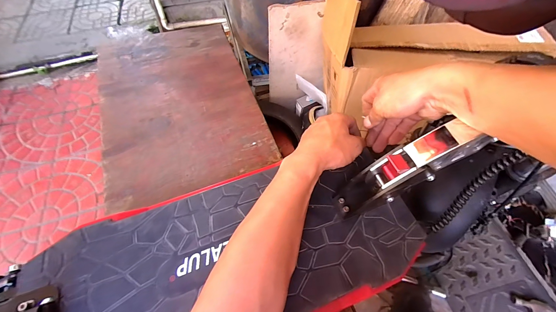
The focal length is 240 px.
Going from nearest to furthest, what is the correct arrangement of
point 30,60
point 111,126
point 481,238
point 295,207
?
point 295,207
point 111,126
point 481,238
point 30,60

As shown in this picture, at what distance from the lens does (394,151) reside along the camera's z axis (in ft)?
0.987

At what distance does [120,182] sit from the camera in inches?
18.04

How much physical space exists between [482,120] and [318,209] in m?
0.225

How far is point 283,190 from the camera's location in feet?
0.986

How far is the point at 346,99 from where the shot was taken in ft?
1.963

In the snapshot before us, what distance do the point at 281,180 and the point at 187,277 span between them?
17.7cm

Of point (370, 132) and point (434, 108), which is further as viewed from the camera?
point (370, 132)

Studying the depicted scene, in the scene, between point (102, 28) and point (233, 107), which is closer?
point (233, 107)

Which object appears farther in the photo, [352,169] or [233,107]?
[233,107]

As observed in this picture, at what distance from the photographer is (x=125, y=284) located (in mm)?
311

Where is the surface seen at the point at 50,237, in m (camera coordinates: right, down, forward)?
(-0.721, 0.258, 0.766)

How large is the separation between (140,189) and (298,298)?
34.6cm

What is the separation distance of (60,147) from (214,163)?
0.875 m

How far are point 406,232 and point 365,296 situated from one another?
0.110 metres

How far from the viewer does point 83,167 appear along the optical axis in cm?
90.9

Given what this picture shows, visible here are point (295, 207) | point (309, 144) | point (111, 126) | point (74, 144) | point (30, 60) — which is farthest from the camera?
point (30, 60)

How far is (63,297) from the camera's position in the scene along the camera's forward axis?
0.302 metres

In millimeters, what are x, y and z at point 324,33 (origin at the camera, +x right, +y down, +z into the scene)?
(130, -339, 670)

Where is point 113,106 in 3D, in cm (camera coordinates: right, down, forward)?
(-38.6, -11.6, 56.9)

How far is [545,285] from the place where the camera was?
27.26 inches

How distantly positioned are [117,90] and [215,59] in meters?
0.253

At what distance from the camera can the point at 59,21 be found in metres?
1.331
